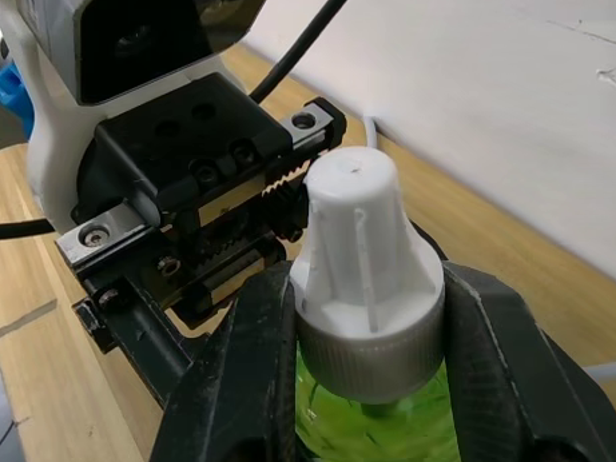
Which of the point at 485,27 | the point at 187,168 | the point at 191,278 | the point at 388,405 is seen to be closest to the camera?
the point at 388,405

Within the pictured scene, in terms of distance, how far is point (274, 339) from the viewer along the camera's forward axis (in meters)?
0.072

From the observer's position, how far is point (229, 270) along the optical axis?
0.147 m

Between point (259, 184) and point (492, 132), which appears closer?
point (259, 184)

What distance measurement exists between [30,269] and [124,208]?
30.9cm

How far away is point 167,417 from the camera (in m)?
0.064

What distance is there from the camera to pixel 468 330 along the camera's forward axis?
0.078 meters

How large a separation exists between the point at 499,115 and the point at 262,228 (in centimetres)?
17.3

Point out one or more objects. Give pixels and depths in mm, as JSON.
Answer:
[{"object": "ribbed white screw cap", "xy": [368, 290], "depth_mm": 81}]

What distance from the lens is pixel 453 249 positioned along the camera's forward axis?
0.994 ft

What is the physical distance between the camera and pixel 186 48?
0.107 meters

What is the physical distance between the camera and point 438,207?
324mm

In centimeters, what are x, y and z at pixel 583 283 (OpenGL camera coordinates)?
(14.4, -2.8, -26.9)

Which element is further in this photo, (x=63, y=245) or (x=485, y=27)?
(x=485, y=27)

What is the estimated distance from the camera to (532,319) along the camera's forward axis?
0.073 meters

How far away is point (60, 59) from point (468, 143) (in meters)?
0.251

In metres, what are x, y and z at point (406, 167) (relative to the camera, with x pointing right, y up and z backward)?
(0.067, 0.042, -0.352)

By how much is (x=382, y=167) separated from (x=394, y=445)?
0.053 m
